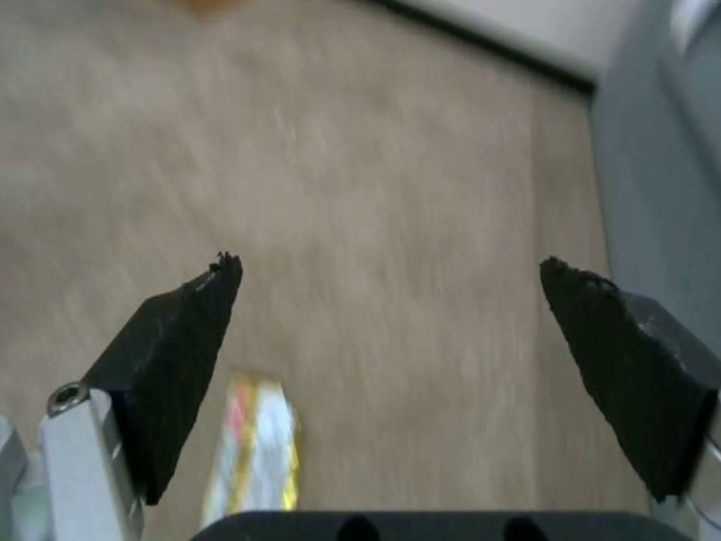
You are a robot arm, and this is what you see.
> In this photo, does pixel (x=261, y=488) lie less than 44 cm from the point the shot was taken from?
Yep.
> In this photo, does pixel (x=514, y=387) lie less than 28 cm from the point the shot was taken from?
Nope.
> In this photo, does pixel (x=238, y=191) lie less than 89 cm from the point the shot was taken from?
Yep.
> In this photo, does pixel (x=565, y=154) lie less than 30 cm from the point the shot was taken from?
Nope.
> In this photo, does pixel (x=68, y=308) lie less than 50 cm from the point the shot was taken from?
Yep.
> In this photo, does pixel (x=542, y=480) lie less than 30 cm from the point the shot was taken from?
Nope.
